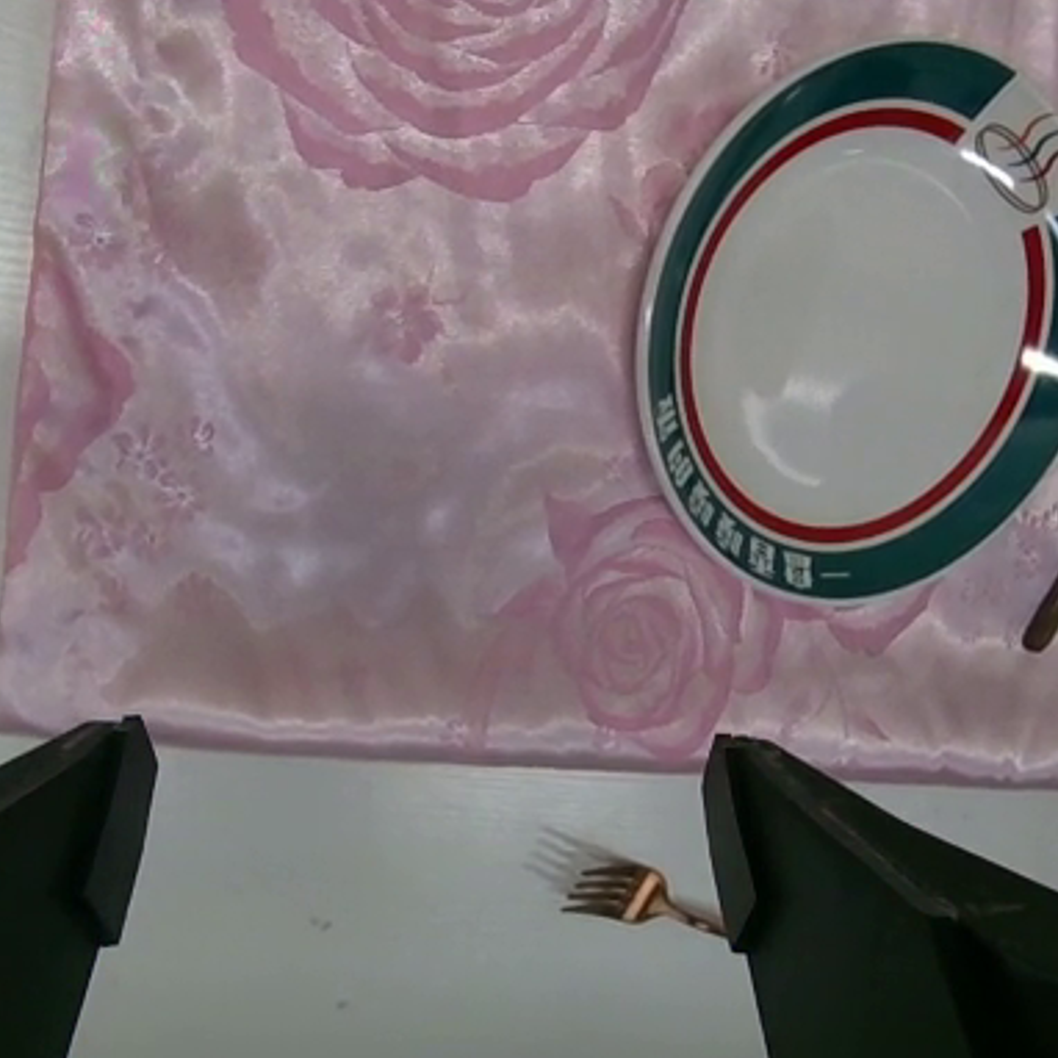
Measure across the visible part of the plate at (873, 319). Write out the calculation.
Real size ≈ 20.3 cm
Edge pixels: (717, 553), (1028, 85)
Size in pixels = √((1028 − 717)² + (553 − 85)²) = 562 px
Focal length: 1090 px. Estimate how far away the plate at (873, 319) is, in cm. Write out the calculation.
Depth = focal length × real size ÷ size in pixels = 1090 × 20.3 ÷ 562 = 39.4 cm
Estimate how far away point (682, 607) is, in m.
0.422
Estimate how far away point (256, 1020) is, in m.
0.428
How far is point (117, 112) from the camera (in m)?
0.307
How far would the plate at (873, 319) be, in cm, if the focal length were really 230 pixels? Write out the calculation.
Depth = focal length × real size ÷ size in pixels = 230 × 20.3 ÷ 562 = 8.3 cm
